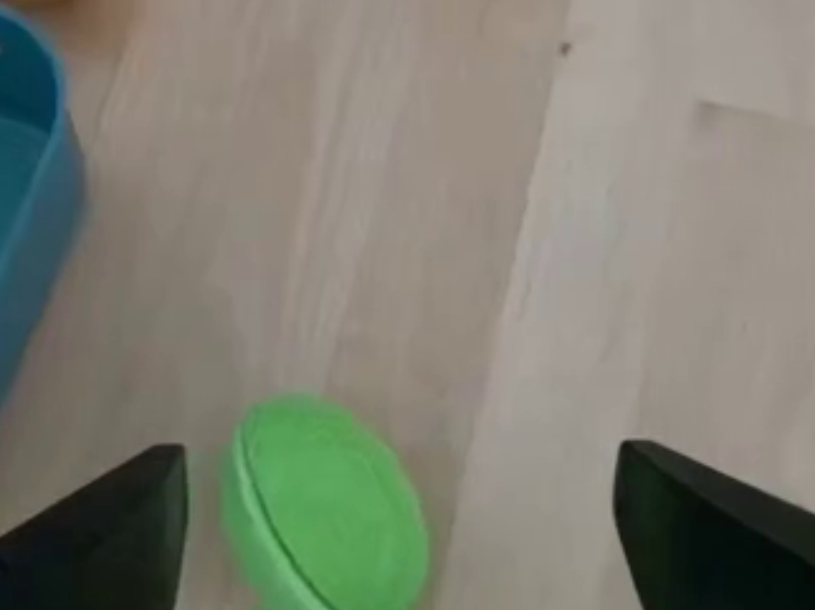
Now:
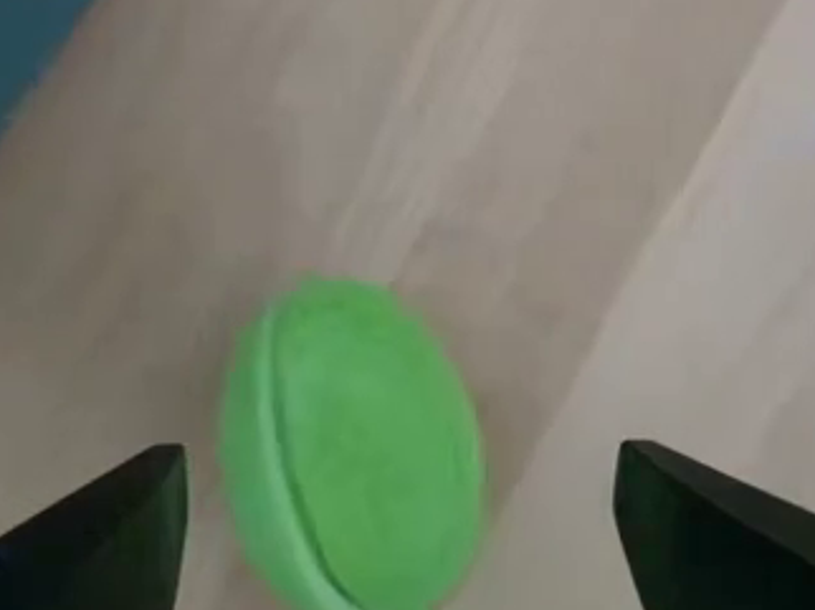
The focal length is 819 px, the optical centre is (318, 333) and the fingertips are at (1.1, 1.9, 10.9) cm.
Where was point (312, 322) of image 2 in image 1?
[266, 428]
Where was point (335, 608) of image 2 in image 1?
out of view
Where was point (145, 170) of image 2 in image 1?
[131, 355]
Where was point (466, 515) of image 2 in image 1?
[417, 539]
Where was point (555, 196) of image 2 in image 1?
[423, 297]
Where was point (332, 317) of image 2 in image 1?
[283, 421]
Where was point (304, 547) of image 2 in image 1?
[303, 587]
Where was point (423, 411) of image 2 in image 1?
[359, 471]
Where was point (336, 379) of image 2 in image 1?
[292, 462]
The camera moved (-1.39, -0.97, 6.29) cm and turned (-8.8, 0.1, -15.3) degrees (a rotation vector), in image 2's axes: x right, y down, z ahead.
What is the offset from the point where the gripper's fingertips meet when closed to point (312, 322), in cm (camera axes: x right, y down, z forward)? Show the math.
Same point in image 1: (266, 428)
Lens distortion: small
Corrected for the turn = (266, 428) rotated by (8.8, -0.1, 15.3) degrees = (258, 286)
Parallax in x = 258 − 312 = -54 px
Pixels from centre = 258 − 318 = -60 px
Depth = (focal length × move right − pixels from centre × move ahead) / parallax = (819 × (-1.39) − (-60) × 6.29) / (-54) = (-1138.41 − (-377.4)) / (-54) = -761.01 / (-54) = 14.1 cm
Right of the camera = (x − centre x) × depth / focal length = (312 − 318) × 14.1 / 819 = -0.1 cm
Down from the camera = (y − centre y) × depth / focal length = (322 − 333) × 14.1 / 819 = -0.2 cm
Offset = (right, down, depth) − fingertips = (-0.1, -0.2, 14.1) − (1.1, 1.9, 10.9) = (-1.2, -2.1, 3.2) cm
Between the fingers? no
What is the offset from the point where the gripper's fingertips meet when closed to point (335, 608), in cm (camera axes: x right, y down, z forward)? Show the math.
Same point in image 1: out of view, so can't triangulate
Estimated depth ≈ 14.3 cm
Right of the camera = (x − centre x) × depth / focal length = (335 − 318) × 14.3 / 819 = 0.3 cm
Down from the camera = (y − centre y) × depth / focal length = (608 − 333) × 14.3 / 819 = 4.8 cm
Offset = (right, down, depth) − fingertips = (0.3, 4.8, 14.3) − (1.1, 1.9, 10.9) = (-0.8, 2.9, 3.4) cm
Between the fingers? no
